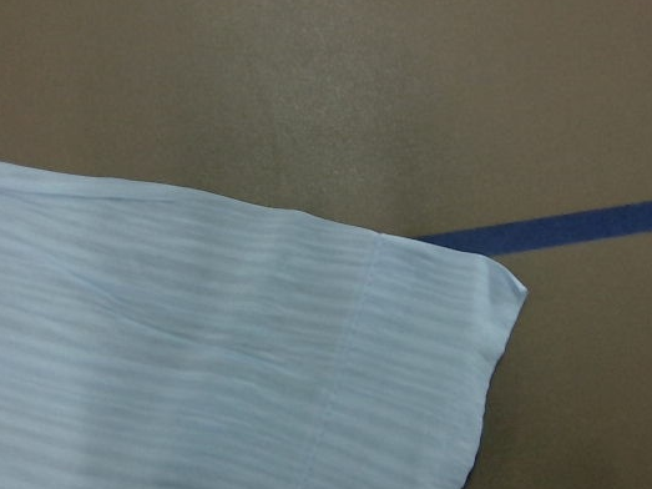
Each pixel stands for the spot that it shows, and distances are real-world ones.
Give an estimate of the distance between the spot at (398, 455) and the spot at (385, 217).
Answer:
approx 7.3cm
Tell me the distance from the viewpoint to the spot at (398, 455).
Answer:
16.1cm or so.
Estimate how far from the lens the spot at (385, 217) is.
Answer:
It's roughly 18.8cm from the lens.
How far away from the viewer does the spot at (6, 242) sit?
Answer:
I'd say 19.2cm.
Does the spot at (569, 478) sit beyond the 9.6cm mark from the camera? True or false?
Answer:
true
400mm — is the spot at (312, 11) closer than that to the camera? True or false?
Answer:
true
